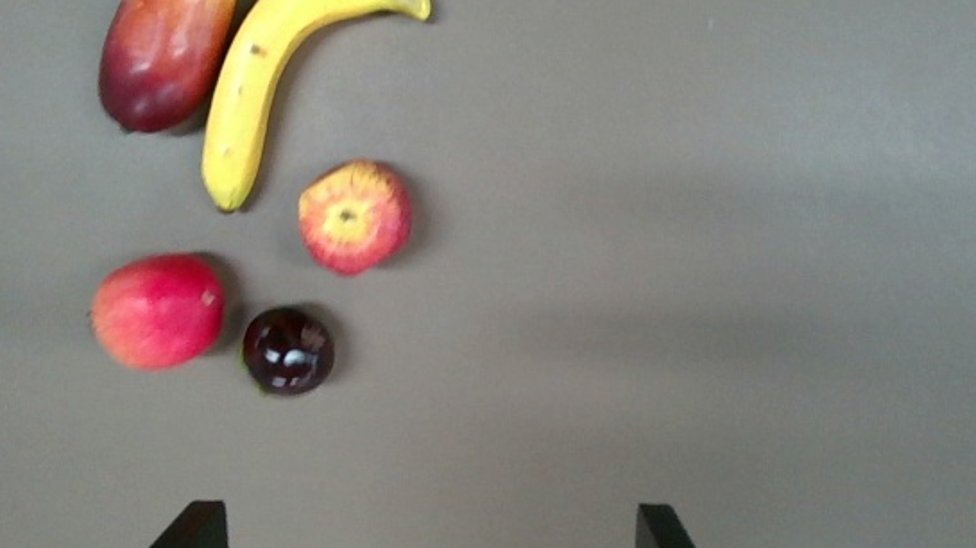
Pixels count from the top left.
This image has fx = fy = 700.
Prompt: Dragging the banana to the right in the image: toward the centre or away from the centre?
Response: toward the centre

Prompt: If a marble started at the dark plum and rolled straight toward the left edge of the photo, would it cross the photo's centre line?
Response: no

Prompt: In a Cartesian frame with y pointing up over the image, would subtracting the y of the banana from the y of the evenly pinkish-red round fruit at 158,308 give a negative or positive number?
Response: negative

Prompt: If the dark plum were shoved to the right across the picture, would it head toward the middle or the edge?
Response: the middle

